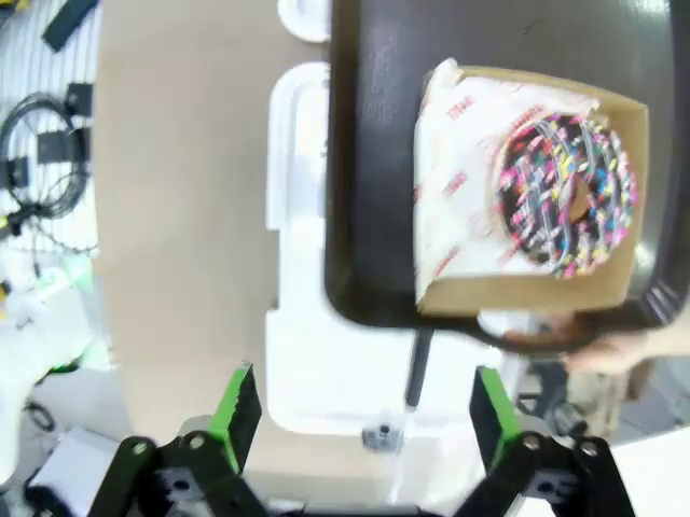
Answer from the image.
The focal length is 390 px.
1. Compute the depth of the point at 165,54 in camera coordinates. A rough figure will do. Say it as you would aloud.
thirty-seven centimetres
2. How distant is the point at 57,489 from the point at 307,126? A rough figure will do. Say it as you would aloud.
one hundred ninety-one centimetres
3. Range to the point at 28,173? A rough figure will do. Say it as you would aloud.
fifty-four centimetres
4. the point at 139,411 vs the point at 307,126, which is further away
the point at 139,411
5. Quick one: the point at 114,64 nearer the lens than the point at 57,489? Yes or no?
yes
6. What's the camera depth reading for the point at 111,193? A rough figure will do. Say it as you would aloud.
forty-two centimetres
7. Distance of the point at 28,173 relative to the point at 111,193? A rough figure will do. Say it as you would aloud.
thirty-three centimetres
